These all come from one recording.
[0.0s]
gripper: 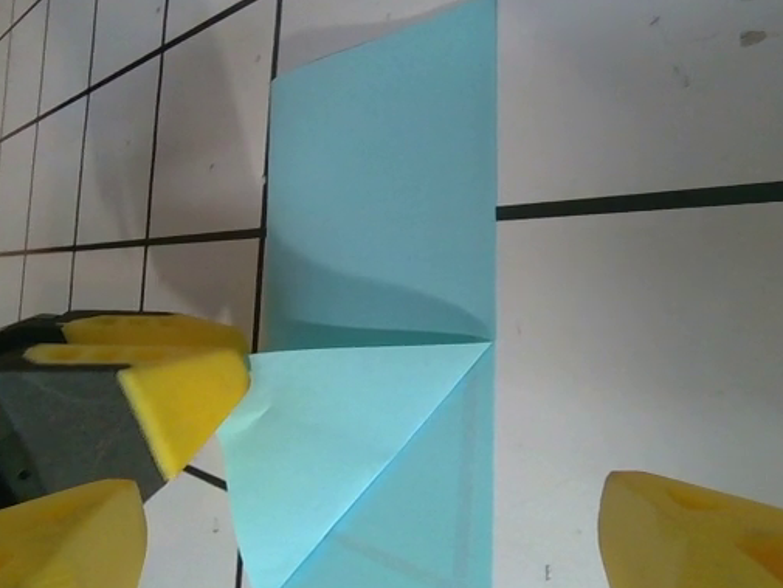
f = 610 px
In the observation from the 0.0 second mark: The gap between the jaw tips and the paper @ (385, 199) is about 116mm.
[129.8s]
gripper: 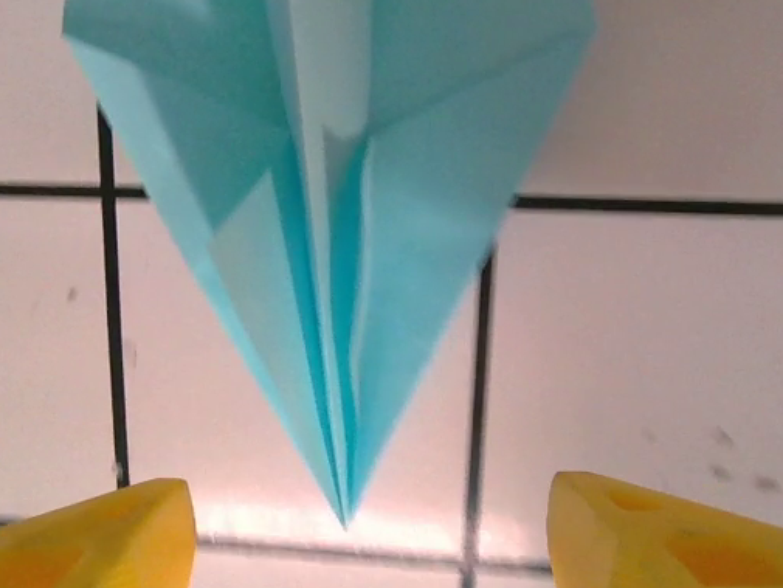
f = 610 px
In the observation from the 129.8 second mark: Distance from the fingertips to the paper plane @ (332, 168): 80mm.
